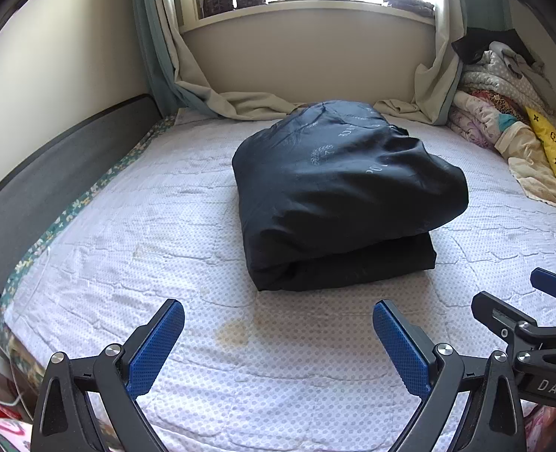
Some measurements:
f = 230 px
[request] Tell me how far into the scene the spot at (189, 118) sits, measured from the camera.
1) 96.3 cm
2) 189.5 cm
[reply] 1
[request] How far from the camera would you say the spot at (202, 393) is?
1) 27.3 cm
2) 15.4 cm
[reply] 2
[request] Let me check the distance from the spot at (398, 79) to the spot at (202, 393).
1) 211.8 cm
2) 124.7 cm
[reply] 2
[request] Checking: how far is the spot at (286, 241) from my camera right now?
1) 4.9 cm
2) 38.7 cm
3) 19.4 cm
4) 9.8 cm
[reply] 3
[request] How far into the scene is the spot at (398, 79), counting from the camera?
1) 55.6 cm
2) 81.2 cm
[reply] 2
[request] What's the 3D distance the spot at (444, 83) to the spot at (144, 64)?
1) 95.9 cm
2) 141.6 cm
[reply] 2
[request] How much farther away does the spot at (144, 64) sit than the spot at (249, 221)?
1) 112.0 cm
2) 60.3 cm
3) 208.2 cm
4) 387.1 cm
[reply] 2
